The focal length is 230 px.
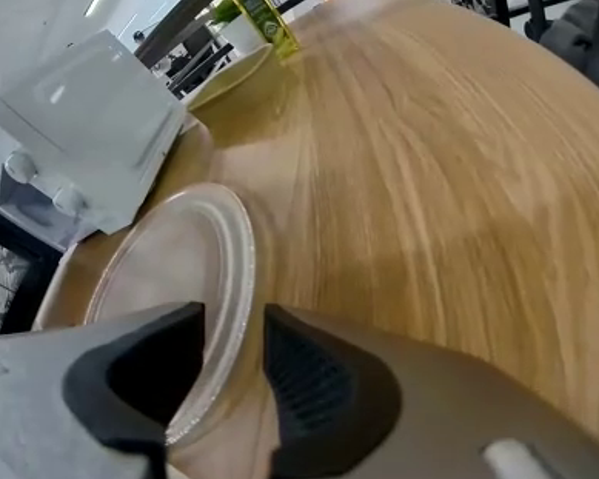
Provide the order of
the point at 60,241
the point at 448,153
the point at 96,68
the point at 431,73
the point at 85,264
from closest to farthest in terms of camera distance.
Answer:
the point at 448,153 < the point at 431,73 < the point at 96,68 < the point at 85,264 < the point at 60,241

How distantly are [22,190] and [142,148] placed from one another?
435mm

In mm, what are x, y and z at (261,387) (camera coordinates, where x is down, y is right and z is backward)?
(76, -16, -113)

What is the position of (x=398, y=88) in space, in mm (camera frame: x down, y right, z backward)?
(-115, 86, -163)

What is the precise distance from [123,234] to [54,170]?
139 mm

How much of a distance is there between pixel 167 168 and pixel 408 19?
41.0 centimetres

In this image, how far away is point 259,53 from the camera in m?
0.27

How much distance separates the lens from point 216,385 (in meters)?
0.12

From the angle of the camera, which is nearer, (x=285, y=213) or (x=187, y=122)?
(x=285, y=213)

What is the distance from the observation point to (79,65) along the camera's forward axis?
168 millimetres

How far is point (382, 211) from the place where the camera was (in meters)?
0.13

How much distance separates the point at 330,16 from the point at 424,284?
19.50 inches

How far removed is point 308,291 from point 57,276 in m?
0.60

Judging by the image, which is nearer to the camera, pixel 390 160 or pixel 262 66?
pixel 390 160

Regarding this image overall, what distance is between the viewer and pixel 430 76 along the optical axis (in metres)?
0.15

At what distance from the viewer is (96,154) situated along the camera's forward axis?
0.669 ft

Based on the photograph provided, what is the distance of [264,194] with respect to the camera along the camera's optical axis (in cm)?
18.1

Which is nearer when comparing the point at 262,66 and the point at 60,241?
the point at 262,66

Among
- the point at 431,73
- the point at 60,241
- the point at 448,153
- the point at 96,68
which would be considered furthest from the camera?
the point at 60,241

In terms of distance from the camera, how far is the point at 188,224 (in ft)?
0.69

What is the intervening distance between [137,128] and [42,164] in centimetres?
16.0

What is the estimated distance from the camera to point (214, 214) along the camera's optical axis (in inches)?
7.81

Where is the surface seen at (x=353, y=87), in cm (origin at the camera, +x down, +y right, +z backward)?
(-13.8, 5.8, -19.1)
